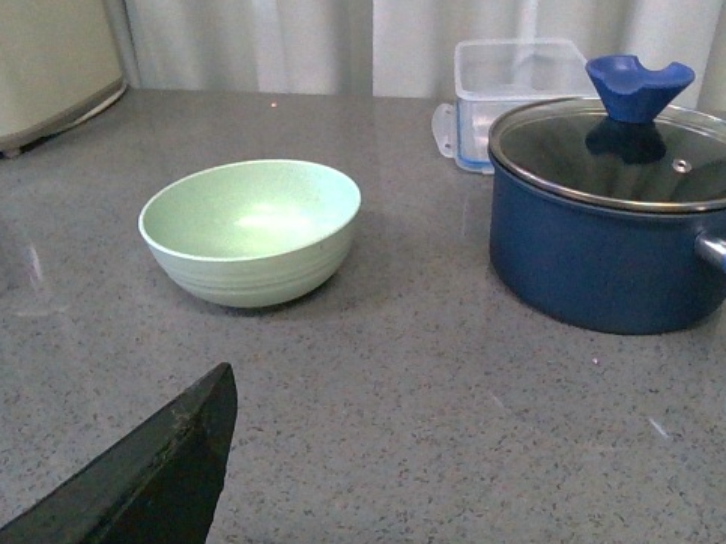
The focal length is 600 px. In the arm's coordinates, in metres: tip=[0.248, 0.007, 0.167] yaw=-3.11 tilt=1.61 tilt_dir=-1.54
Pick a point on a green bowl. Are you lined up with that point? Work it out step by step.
Green bowl: at (248, 232)
Spot straight below the gripper: below the picture
Offset right in the picture ≈ -0.132 m
Offset up in the picture ≈ 0.294 m
Picture right, in the arm's axes = (cos(yaw), sin(yaw)) = (cos(-3.11), sin(-3.11)) = (-1.000, -0.032)
Picture up, in the arm's axes = (-sin(yaw), cos(yaw)) = (0.032, -1.000)
Move = offset right × picture right + offset up × picture up = -0.132 × (-1.000, -0.032) + 0.294 × (0.032, -1.000) = (0.141, -0.290) m
Target = tip + move = (0.248, 0.007) + (0.141, -0.290) = (0.389, -0.283) m
Length of the move = √(0.141² + (-0.290)²) = 0.322 m
Lined up (within 0.02 m)? 0.322 ≥ 0.02, so no
